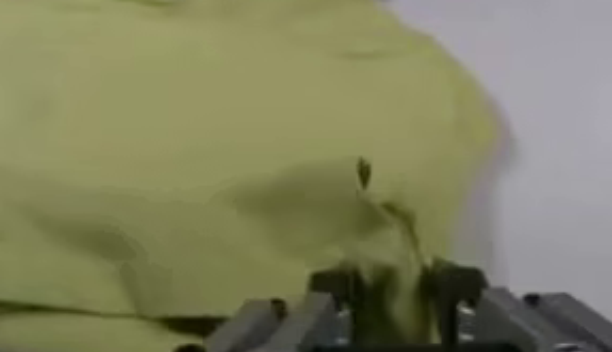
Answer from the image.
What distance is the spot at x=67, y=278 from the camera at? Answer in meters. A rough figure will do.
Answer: Approx. 0.28 meters.
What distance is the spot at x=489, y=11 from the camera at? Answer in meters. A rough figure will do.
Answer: Approx. 0.51 meters.
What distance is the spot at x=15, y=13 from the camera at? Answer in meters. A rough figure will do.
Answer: Approx. 0.48 meters.
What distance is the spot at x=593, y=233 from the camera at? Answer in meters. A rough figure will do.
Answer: Approx. 0.31 meters.
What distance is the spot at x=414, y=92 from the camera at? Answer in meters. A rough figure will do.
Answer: Approx. 0.39 meters.
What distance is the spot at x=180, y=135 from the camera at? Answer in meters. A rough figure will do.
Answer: Approx. 0.36 meters.
